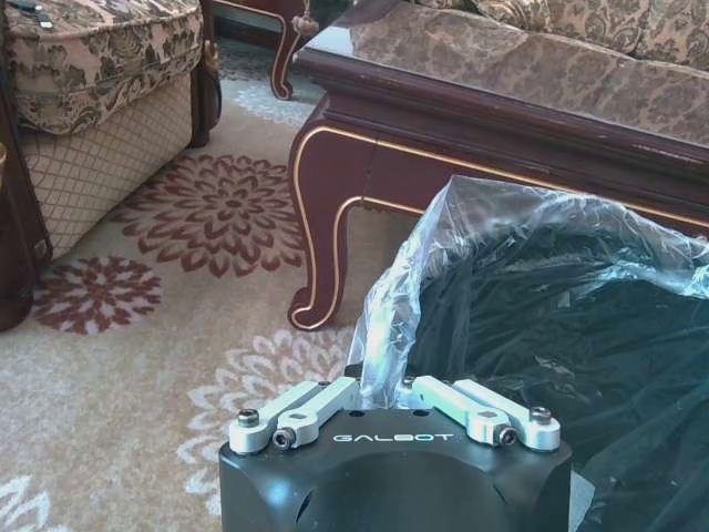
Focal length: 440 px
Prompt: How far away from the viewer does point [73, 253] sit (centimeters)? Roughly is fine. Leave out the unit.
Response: 89

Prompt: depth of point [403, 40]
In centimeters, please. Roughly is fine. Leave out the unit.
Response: 69

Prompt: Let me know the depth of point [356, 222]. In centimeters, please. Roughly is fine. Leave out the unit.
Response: 120

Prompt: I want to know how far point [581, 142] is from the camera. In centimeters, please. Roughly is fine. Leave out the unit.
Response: 55

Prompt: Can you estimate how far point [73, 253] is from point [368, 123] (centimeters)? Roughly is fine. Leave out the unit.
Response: 69

